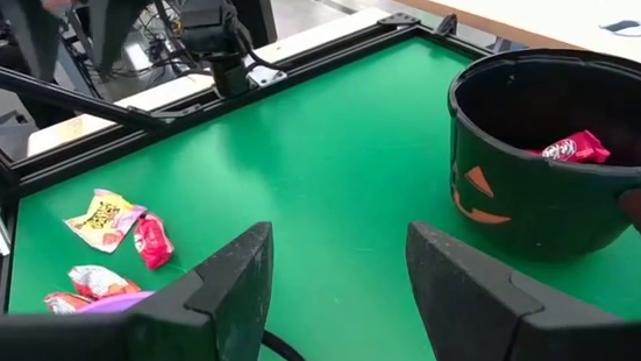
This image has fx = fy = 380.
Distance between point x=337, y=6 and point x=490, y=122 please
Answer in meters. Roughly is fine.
Straight line: 2.97 m.
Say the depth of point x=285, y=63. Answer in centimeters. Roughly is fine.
About 67 cm.
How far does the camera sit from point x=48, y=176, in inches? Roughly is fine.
Looks like 20 in.
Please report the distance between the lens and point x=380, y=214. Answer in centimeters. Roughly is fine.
Roughly 42 cm.
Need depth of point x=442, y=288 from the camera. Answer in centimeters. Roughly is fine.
8 cm, roughly.
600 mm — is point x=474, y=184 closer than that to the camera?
Yes.
